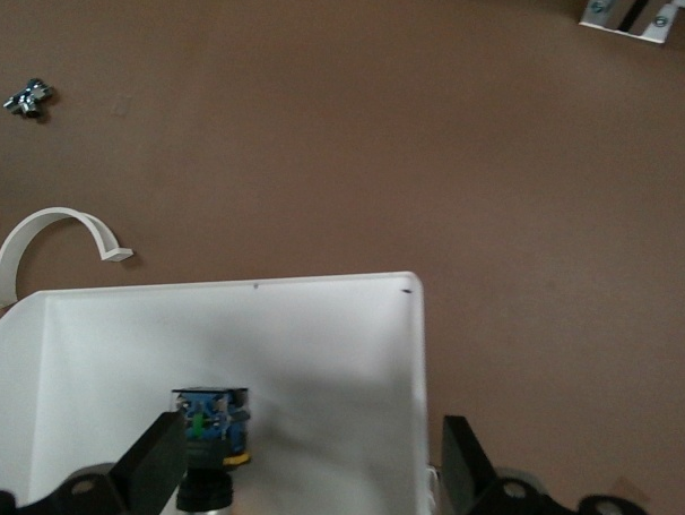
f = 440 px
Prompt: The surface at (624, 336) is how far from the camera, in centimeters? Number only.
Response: 40.5

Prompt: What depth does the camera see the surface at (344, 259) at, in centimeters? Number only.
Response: 47.4

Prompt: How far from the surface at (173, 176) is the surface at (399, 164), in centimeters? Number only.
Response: 27.3

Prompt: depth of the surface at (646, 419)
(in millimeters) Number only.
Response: 392

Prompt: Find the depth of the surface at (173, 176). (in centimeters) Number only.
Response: 53.3

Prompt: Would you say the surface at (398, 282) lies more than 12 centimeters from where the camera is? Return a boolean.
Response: true

